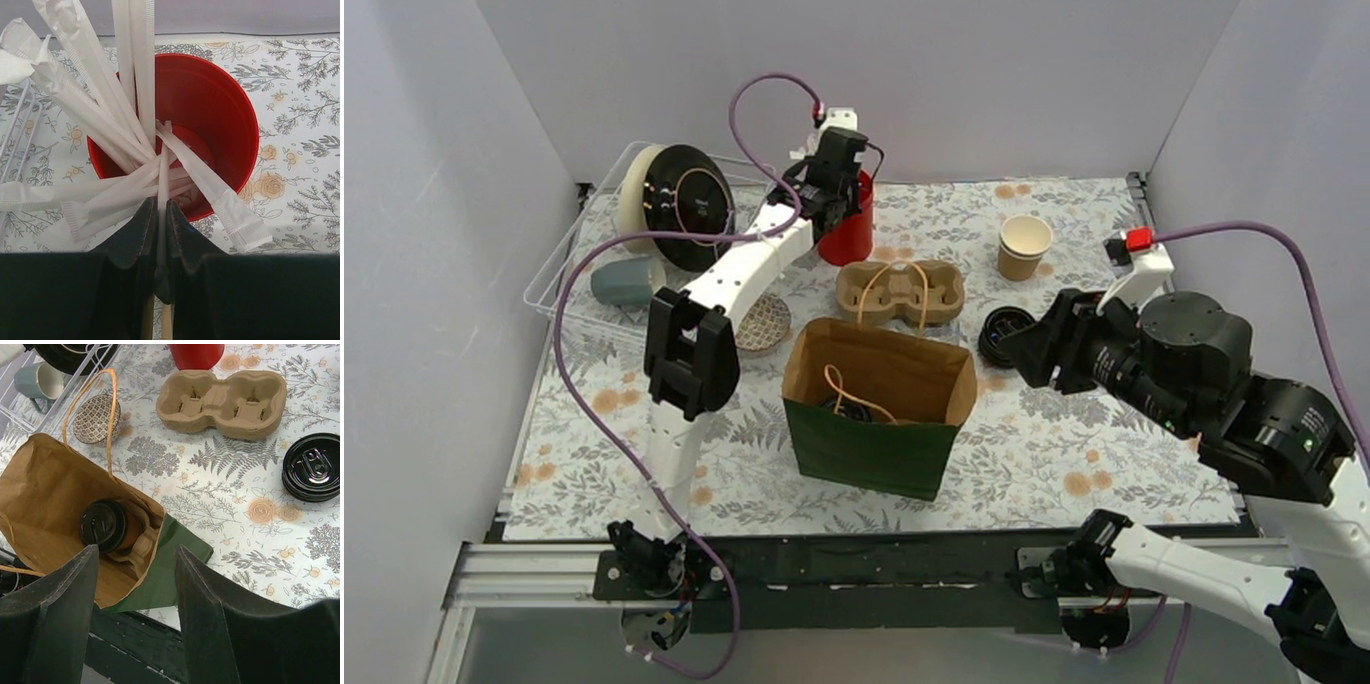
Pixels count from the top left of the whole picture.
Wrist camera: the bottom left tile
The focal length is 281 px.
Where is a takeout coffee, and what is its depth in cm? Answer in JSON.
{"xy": [103, 525], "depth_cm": 43.8}
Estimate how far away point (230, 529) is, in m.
0.480
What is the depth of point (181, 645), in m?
0.468
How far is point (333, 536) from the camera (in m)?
0.415
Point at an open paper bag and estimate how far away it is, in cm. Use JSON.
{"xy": [45, 499], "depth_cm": 39.7}
